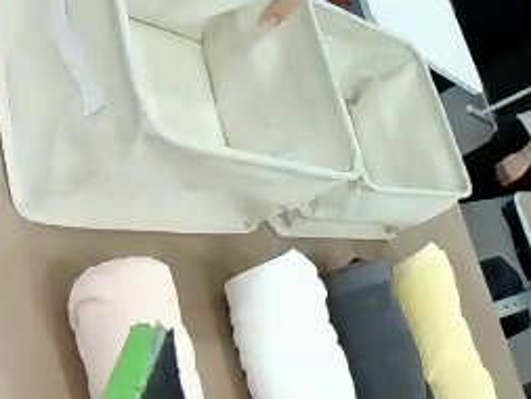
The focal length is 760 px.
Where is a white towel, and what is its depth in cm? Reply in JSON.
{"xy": [294, 366], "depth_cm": 58.6}
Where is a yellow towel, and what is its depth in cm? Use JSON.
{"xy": [458, 379], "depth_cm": 85.0}
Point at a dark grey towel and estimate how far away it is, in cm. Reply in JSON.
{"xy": [370, 324], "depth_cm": 71.9}
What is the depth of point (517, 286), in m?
2.275
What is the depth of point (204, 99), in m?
0.728
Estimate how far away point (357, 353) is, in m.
0.709
